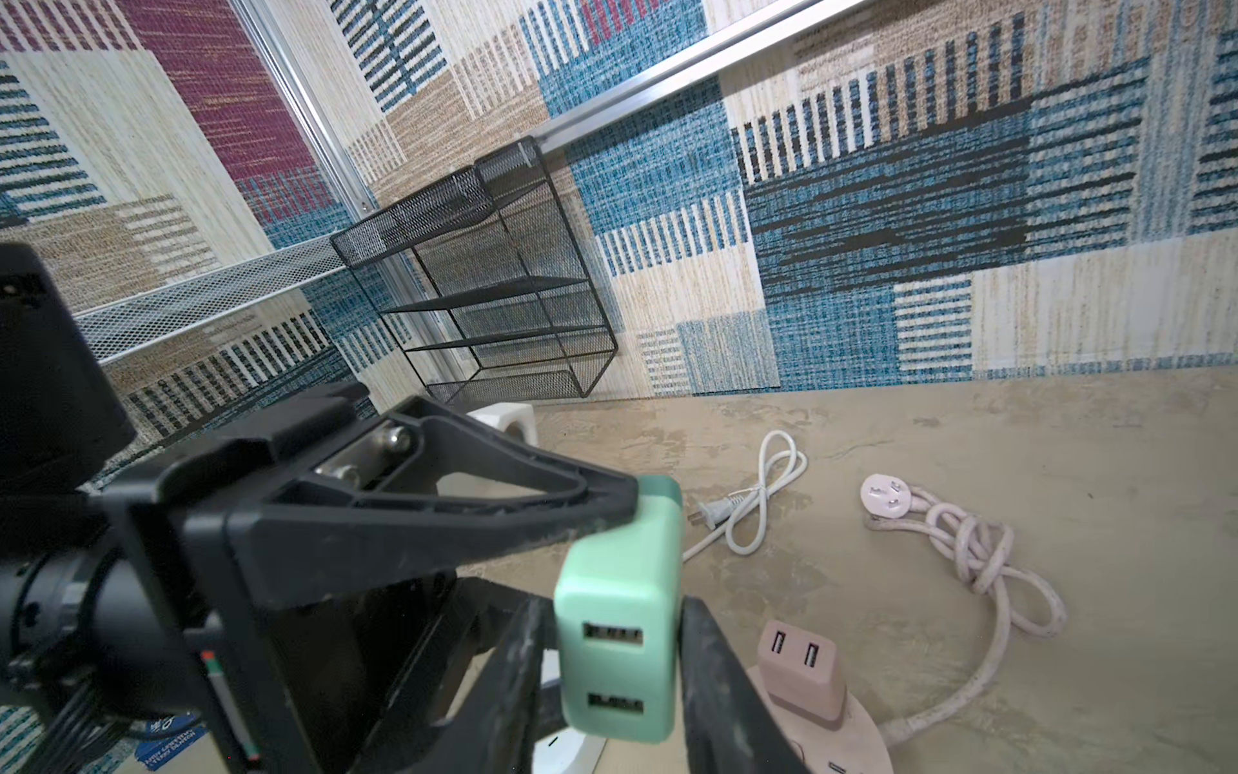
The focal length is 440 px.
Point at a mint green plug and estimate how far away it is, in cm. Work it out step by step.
Pixel: (616, 592)
Edges: (554, 605), (679, 610)
Size in pixels = √((679 - 554)² + (610 - 605)²) = 125 px
Real size ≈ 2.5 cm
Distance = focal length × real size / size in pixels = 440 × 2.5 / 125 = 8.8 cm
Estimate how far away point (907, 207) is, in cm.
45.6
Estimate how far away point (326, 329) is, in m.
0.732
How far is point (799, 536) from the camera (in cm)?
39.1
